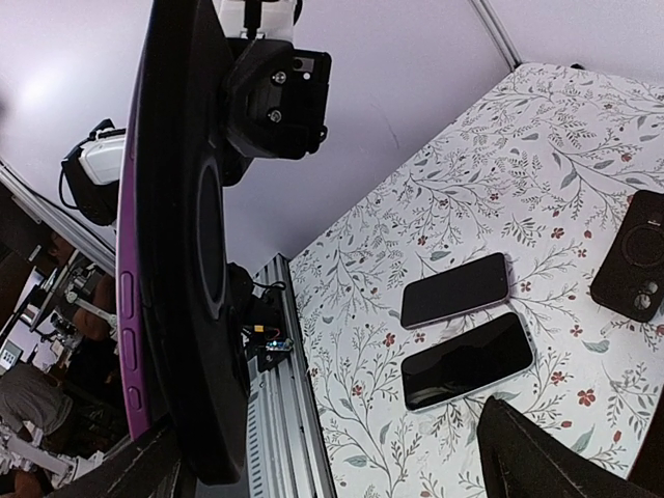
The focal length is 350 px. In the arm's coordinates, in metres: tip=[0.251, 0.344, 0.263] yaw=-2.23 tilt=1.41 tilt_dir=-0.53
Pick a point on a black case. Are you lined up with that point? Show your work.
Black case: at (628, 284)
Spot straight below the gripper: (527, 497)
Gap right in the image ≈ 0.164 m
Gap up in the image ≈ 0.135 m
Image right, in the arm's axes = (cos(yaw), sin(yaw)) = (cos(-2.23), sin(-2.23)) = (-0.612, -0.790)
Image up, in the arm's axes = (-sin(yaw), cos(yaw)) = (0.790, -0.612)
Move = gap right * image right + gap up * image up = 0.164 * (-0.612, -0.790) + 0.135 * (0.790, -0.612) = (0.006, -0.212) m
New position = tip + move = (0.251, 0.344) + (0.006, -0.212) = (0.257, 0.132) m
Length of the move = sqrt(0.006^2 + (-0.212)^2) = 0.212 m
Lined up (within 0.02 m)? 0.212 >= 0.02, so no
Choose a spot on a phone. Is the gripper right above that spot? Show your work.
Phone: at (492, 352)
Spot straight below the gripper: (527, 497)
Gap right in the image ≈ 0.010 m (measured in the arm's xy plane; from this camera angle, the point appears left of the landing spot)
Gap up in the image ≈ 0.151 m
Image right, in the arm's axes = (cos(yaw), sin(yaw)) = (cos(-2.23), sin(-2.23)) = (-0.612, -0.790)
Image up, in the arm's axes = (-sin(yaw), cos(yaw)) = (0.790, -0.612)
Move = gap right * image right + gap up * image up = 0.010 * (-0.612, -0.790) + 0.151 * (0.790, -0.612) = (0.113, -0.100) m
New position = tip + move = (0.251, 0.344) + (0.113, -0.100) = (0.364, 0.244) m
Length of the move = sqrt(0.113^2 + (-0.100)^2) = 0.151 m
Lined up (within 0.02 m)? 0.151 >= 0.02, so no
